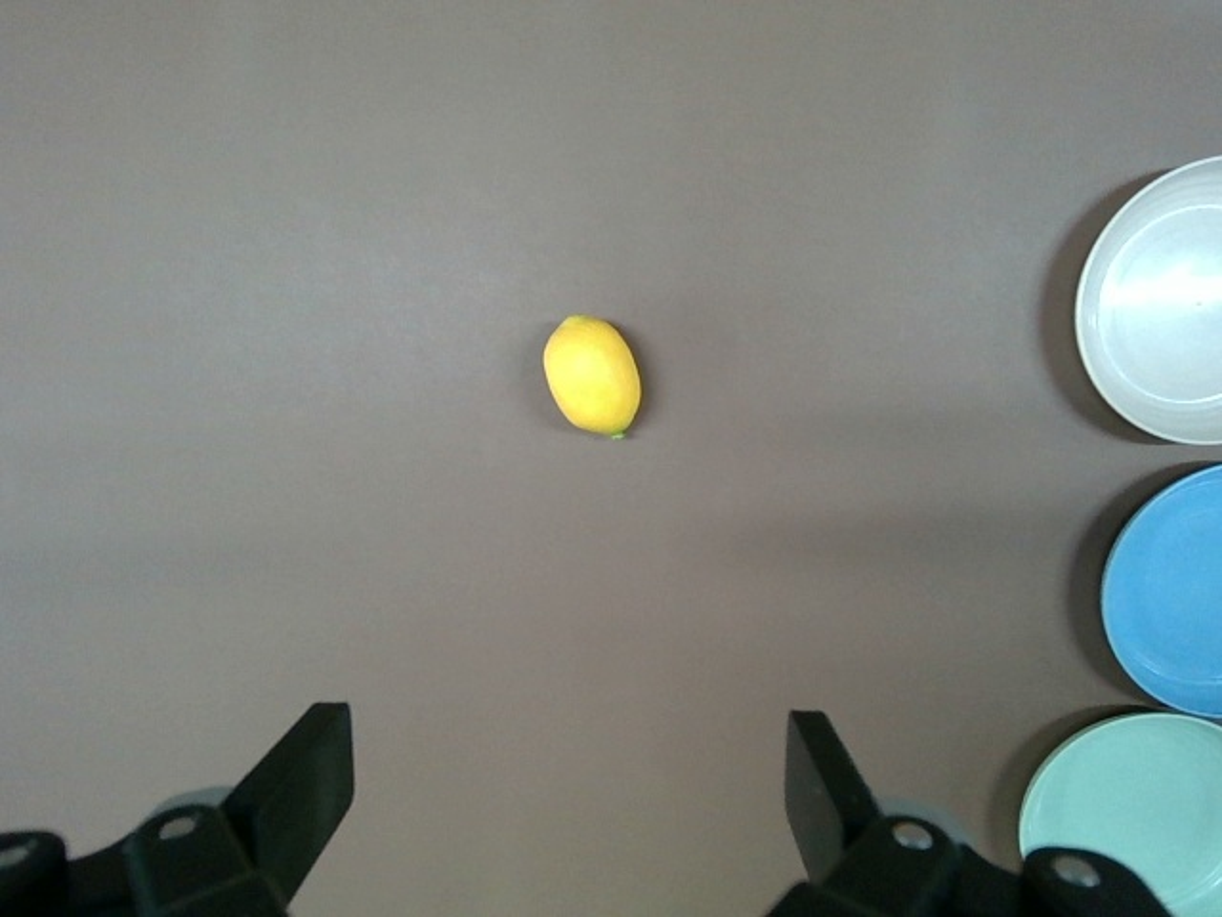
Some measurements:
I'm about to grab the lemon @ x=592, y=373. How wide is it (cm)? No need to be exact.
about 7 cm
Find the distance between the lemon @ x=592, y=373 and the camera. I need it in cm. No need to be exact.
about 50 cm
